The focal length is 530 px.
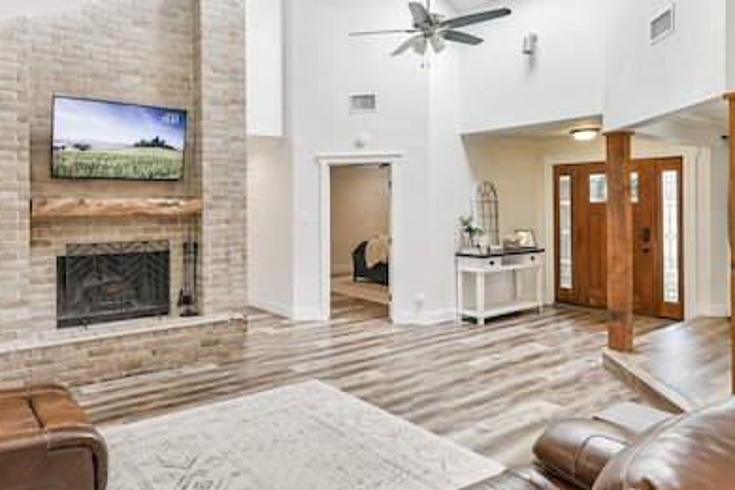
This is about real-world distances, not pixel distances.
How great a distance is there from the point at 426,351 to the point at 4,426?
149 inches

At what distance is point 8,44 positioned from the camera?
12.1ft

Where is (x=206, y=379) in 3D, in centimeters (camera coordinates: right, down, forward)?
(-132, 108, 422)

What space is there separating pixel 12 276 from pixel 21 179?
30.1 inches

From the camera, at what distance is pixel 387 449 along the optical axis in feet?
10.4

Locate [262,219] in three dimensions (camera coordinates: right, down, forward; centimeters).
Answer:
(-143, -35, 695)

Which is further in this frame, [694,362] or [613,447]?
[694,362]

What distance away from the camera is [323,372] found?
14.9ft

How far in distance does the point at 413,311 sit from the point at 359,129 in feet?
7.47

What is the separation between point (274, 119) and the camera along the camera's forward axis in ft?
20.4

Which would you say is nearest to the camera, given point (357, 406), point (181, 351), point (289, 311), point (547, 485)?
point (547, 485)

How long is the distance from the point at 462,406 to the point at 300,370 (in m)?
1.37

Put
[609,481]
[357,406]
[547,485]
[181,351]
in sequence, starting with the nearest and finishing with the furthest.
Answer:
[609,481], [547,485], [357,406], [181,351]

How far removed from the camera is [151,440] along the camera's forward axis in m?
3.09

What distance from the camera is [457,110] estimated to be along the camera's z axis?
6766 millimetres

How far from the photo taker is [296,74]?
20.2 feet

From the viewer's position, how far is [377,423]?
11.6ft

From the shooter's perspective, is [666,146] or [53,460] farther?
[666,146]

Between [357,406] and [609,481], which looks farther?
[357,406]

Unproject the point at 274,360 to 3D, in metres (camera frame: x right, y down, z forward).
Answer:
(-0.87, 1.03, 4.80)

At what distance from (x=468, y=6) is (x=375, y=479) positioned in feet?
19.2

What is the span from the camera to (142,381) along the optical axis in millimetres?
4116

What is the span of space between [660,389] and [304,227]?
380cm
